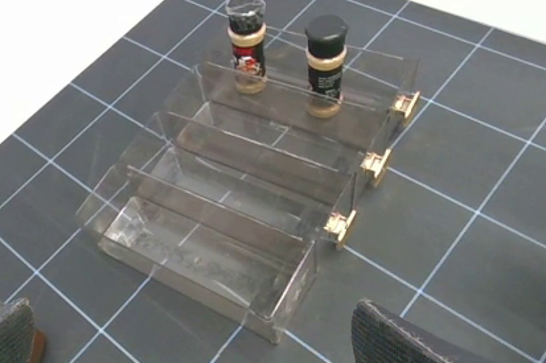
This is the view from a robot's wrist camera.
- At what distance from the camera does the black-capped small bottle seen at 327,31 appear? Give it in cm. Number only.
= 50.4
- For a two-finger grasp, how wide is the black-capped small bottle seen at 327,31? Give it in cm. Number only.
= 3.5
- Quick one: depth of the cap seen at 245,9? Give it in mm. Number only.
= 539
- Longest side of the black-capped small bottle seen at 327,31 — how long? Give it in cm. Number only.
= 10.5
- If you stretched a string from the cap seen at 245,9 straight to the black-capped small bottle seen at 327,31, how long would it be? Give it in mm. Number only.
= 92
